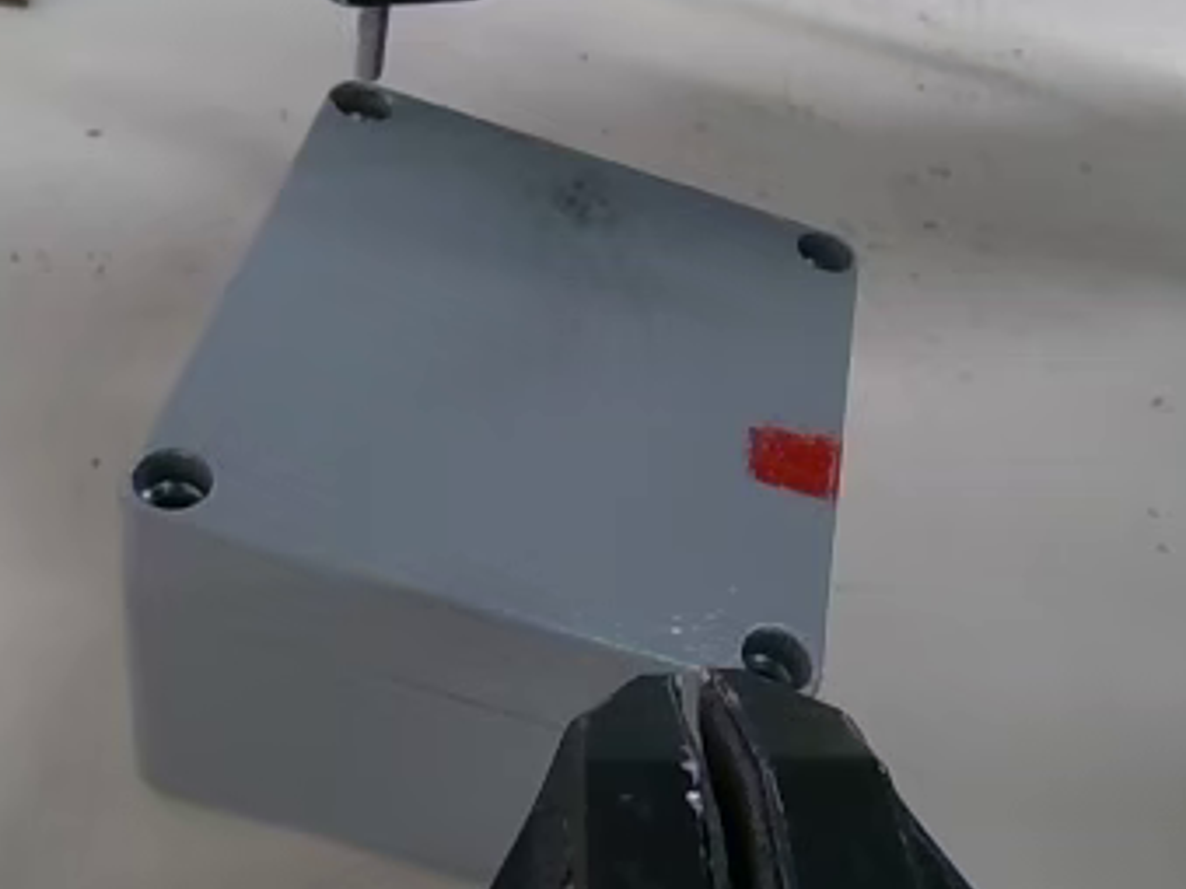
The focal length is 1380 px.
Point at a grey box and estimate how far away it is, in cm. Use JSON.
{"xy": [320, 719], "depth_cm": 15.3}
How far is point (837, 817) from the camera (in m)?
0.073
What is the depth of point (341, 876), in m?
0.172
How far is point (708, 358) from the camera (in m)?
0.164
